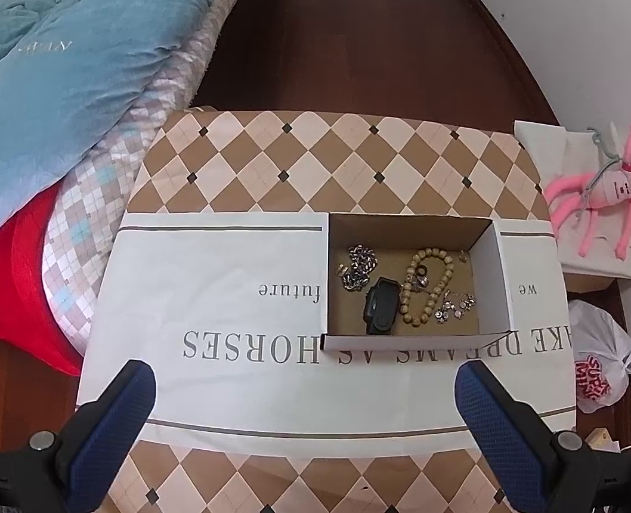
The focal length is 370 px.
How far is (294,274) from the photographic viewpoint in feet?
1.301

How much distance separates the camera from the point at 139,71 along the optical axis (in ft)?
1.460

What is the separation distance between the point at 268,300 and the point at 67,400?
0.758 meters

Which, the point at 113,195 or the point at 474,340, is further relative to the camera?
the point at 113,195

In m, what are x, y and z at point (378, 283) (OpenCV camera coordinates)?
(0.060, 0.025, 0.345)

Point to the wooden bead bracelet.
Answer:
(426, 283)

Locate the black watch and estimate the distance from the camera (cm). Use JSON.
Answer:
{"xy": [380, 307], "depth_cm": 32.7}

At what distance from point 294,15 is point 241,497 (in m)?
1.730

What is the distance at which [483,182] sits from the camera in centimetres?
45.3

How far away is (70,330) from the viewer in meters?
0.391

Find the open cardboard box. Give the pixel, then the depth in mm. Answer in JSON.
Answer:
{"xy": [498, 271], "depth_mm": 329}

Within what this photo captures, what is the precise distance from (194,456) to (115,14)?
0.598m

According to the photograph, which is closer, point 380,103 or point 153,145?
point 153,145

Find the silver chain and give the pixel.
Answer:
[358,265]

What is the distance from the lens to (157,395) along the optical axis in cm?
33.6

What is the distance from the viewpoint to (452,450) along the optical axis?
315 millimetres

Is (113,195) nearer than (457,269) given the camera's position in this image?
No

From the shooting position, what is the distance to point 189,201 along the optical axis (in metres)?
0.436

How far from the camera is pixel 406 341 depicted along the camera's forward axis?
12.37 inches

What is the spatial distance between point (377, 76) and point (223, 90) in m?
0.559

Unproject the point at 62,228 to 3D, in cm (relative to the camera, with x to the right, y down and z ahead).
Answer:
(-31.5, -3.5, 37.7)

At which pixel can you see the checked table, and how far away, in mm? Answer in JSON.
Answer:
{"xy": [240, 501], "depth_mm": 293}
